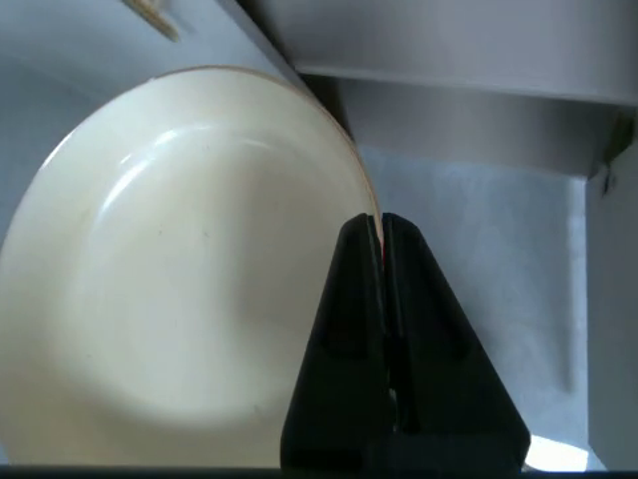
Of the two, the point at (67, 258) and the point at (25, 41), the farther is the point at (25, 41).
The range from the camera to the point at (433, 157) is 67.7 cm.
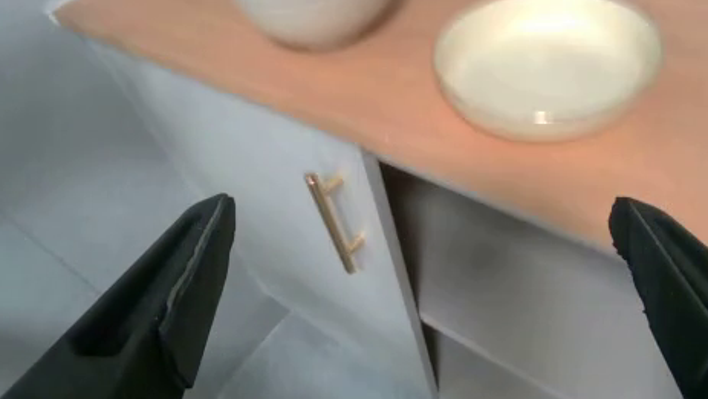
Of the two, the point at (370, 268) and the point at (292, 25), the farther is the point at (370, 268).
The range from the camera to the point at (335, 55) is 39.1 cm.
